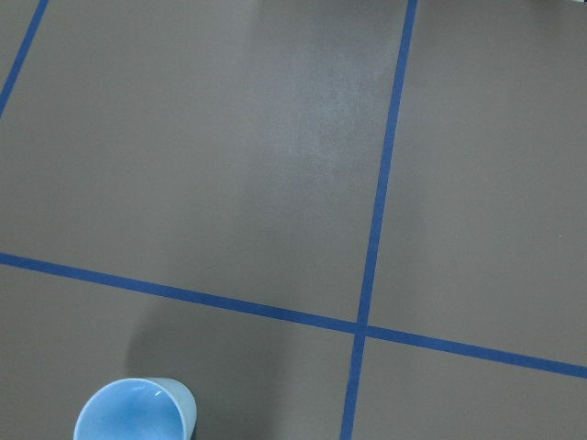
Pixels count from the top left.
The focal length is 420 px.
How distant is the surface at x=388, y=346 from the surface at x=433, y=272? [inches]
3.2 inches
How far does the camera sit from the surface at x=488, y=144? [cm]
43.3 centimeters
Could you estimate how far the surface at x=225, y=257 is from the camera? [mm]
402 millimeters
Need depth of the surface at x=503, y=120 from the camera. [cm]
43.9 centimeters
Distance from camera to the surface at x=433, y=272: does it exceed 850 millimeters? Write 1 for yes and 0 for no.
0
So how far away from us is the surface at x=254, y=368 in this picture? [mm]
379 millimeters
